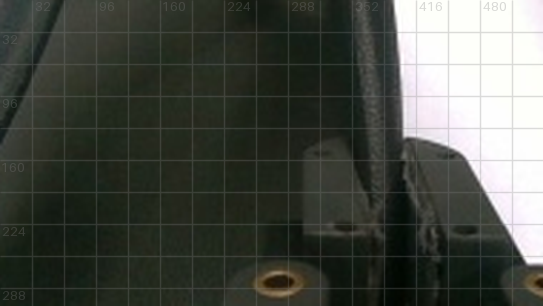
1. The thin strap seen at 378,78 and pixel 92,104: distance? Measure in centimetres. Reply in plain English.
It comes to 7.1 cm.
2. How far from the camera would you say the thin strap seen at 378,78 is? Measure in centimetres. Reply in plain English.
Depth: 10.9 cm.
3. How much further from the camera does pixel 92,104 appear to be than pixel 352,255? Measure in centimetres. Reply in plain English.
It's 6.7 cm farther away.
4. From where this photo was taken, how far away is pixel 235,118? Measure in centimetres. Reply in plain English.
The camera is 13.7 cm from pixel 235,118.
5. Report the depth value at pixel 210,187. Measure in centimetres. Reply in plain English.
12.9 cm from the camera.
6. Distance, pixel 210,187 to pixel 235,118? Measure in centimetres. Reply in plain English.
About 1.7 cm apart.
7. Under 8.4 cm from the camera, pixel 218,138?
no
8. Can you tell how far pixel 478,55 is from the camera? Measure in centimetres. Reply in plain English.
Depth: 22.3 cm.
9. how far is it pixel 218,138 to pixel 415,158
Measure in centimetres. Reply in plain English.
It's about 4.8 cm.
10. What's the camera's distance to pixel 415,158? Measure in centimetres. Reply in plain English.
10.3 cm or so.
